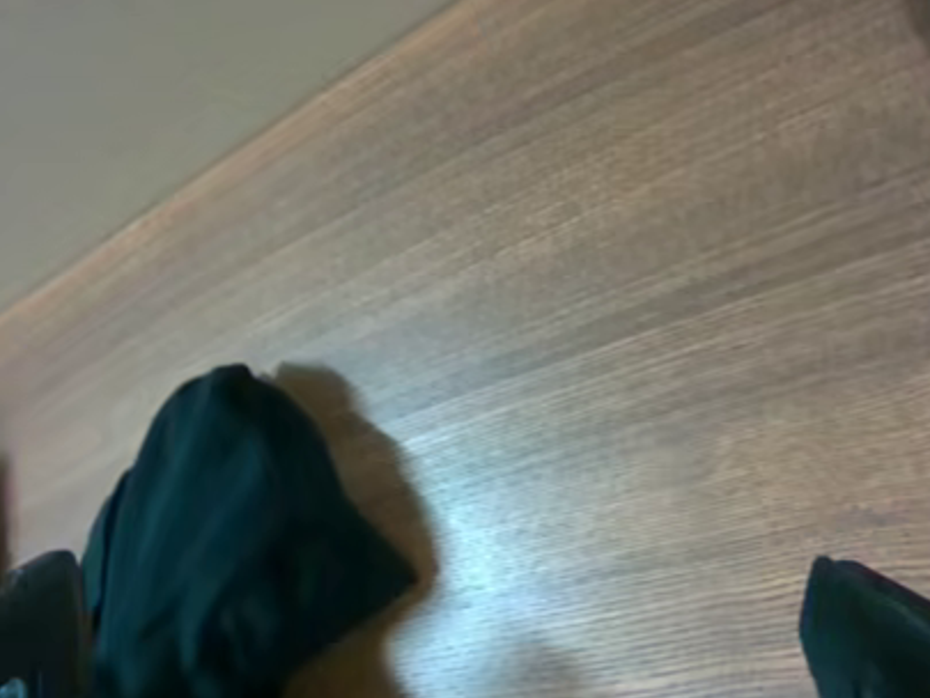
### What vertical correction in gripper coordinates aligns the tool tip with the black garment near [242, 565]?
down by 17.2 centimeters

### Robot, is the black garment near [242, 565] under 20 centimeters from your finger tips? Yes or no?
no

